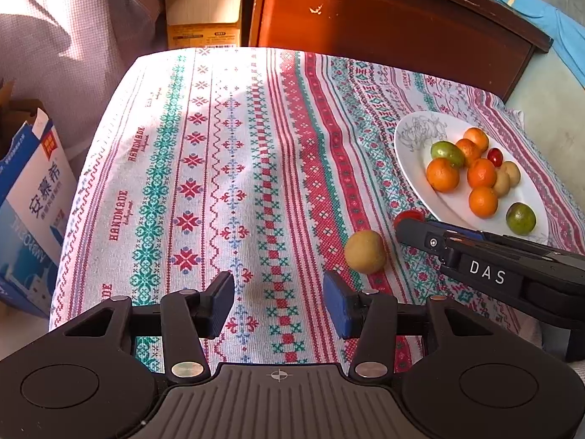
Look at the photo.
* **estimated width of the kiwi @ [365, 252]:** 2.8 centimetres.
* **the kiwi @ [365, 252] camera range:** 19.0 centimetres.
